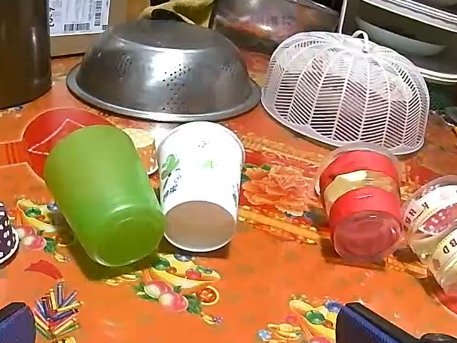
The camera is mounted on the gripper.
The white cup at (200, 185) doesn't move. Which way, right or left, does the green cup at (101, 194) need to travel in the image to reach it?
=> right
Would the white cup at (200, 185) turn out too wide for fingers spreading to 20 millimeters?
=> yes
